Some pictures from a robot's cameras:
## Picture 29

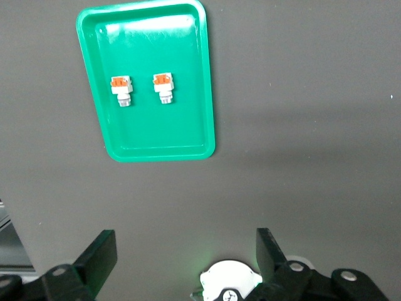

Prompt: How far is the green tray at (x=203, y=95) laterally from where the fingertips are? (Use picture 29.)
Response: 0.5 inches right

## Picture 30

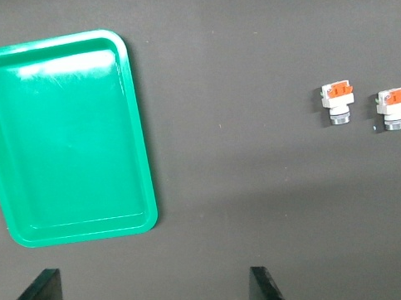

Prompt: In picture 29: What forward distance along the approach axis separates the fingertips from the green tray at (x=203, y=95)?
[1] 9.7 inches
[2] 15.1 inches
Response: 2

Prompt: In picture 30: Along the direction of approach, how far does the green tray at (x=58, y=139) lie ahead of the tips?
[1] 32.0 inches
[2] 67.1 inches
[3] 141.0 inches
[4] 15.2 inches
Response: 4

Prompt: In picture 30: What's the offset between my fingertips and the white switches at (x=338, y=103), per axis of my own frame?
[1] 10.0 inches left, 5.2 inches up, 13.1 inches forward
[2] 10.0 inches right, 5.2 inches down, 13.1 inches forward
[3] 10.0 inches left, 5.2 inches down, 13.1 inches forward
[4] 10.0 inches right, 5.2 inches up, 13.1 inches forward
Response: 4

